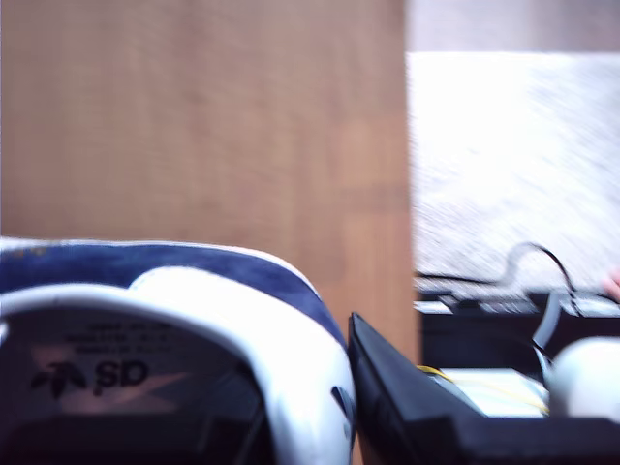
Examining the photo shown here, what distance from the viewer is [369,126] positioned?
204 millimetres

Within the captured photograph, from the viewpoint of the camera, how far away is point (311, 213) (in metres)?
0.20

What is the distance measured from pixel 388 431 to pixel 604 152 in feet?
3.88

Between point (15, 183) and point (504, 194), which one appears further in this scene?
point (504, 194)

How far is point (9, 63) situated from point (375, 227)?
17.8 centimetres

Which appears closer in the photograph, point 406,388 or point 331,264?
point 406,388

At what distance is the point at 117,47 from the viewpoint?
0.20m

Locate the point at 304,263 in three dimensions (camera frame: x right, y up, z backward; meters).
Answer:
(-0.005, -0.014, -0.204)

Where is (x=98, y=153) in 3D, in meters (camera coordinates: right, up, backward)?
(-0.097, 0.035, -0.198)

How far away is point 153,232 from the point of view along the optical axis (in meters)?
0.20

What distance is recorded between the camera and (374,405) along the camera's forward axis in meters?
0.09

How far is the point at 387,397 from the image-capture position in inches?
3.35

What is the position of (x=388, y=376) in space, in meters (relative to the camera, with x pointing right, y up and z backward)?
(0.015, -0.030, -0.092)

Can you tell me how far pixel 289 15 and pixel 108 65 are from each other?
3.28 inches

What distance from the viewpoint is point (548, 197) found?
104.8cm

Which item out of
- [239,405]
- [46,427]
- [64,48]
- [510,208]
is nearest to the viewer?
[46,427]

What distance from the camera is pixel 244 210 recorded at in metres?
0.20

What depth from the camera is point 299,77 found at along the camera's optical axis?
202 millimetres

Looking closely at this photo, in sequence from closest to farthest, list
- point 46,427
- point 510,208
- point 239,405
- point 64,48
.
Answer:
point 46,427 < point 239,405 < point 64,48 < point 510,208

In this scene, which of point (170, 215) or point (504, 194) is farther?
point (504, 194)

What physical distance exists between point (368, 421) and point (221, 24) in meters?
0.18

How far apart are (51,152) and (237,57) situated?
93 millimetres

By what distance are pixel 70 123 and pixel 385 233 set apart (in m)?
0.15
